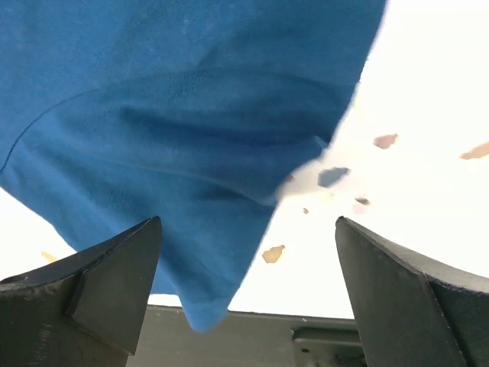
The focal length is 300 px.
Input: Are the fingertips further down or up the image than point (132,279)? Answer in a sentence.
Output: In the image, the fingertips appear further up.
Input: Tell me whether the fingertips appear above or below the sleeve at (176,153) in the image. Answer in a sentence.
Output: In the image, the fingertips are below the sleeve at (176,153).
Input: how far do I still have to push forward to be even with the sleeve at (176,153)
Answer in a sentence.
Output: Along where the gripper points, the separation between its tips and the sleeve at (176,153) is 23 mm.
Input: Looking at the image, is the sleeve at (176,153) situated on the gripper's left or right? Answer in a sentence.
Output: The side of the gripper that the sleeve at (176,153) is on is the left.
